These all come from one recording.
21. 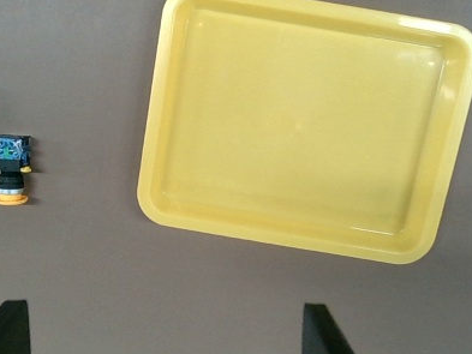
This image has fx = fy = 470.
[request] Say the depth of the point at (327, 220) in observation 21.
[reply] Roughly 0.552 meters
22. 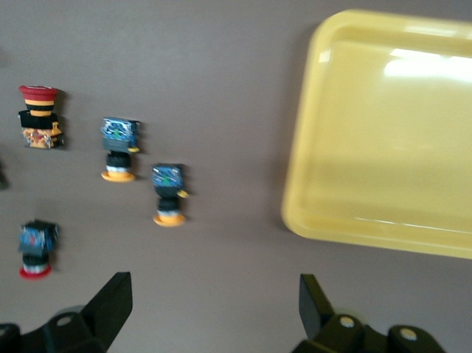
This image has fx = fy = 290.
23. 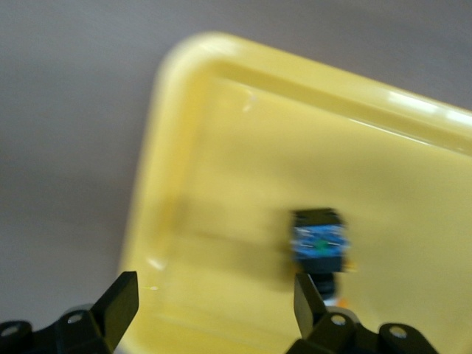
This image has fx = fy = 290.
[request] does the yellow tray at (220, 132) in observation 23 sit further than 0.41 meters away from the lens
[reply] No
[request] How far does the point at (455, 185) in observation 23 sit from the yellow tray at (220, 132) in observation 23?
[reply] Roughly 0.174 meters
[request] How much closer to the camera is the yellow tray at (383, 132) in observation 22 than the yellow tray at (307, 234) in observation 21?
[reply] 0.185 meters
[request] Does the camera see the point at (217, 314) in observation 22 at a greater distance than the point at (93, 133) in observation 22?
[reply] Yes
